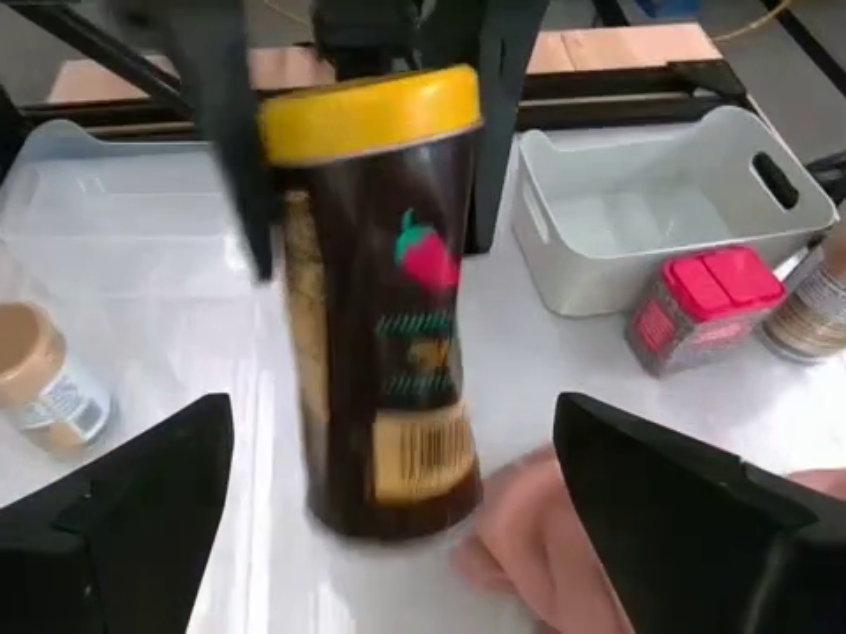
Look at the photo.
Which border of the image, right or left, is farther from the printed lid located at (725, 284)? Left.
In image coordinates where y increases downward, which object has the bigger y value: the printed lid or the dark spice jar? The printed lid.
Suppose the printed lid and the dark spice jar were aligned directly in front of the lens, one behind the other. Which would hide the other, the dark spice jar or the printed lid? The dark spice jar.
If the printed lid were nudged slightly to the right in the image, would the gap between it and the dark spice jar in the photo shrink? No.
Suppose someone stood far beyond both objects, looking straight back toward the camera. Which would be nearer to them, the dark spice jar or the printed lid? The printed lid.
